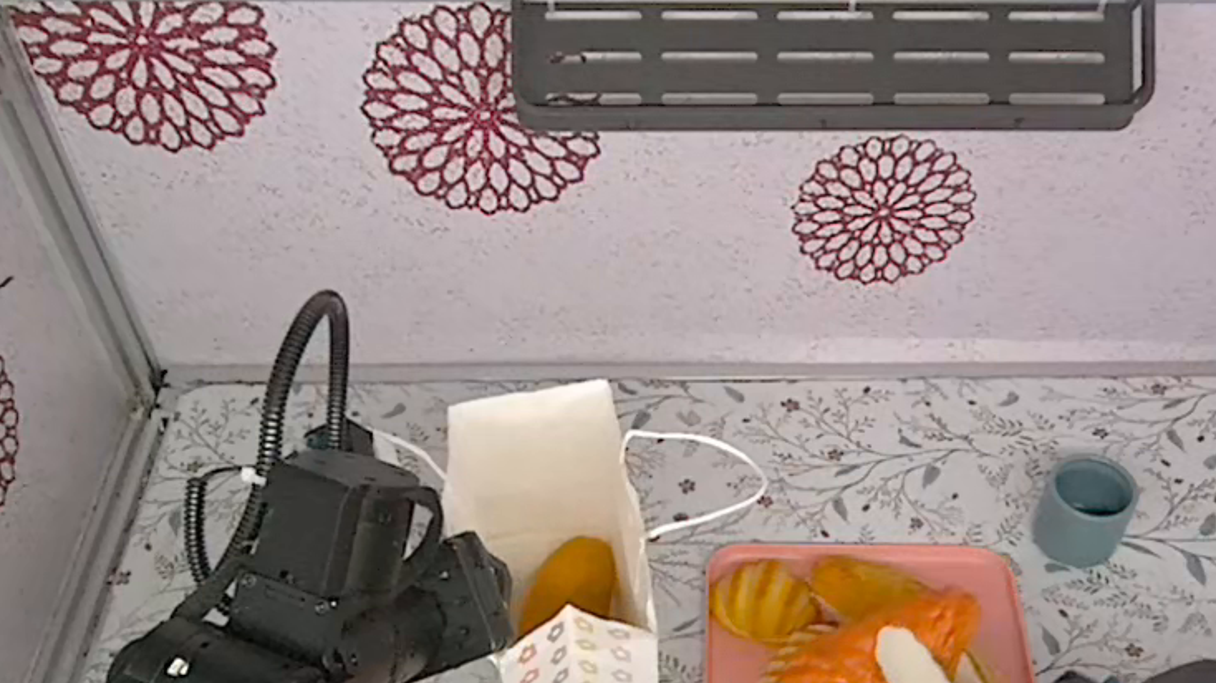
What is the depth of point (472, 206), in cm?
114.0
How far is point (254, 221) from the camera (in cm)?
114.1
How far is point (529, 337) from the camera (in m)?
1.260
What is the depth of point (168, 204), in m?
1.124
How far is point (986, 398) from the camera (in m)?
1.225
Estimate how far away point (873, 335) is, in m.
1.267
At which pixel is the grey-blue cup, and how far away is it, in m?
(1084, 513), 1.049 m
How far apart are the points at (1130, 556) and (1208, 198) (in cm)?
34.3
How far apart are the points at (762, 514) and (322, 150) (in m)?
0.509
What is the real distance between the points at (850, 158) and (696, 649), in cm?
45.9
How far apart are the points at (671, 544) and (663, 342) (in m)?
0.264
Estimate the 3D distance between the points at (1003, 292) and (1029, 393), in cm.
10.4
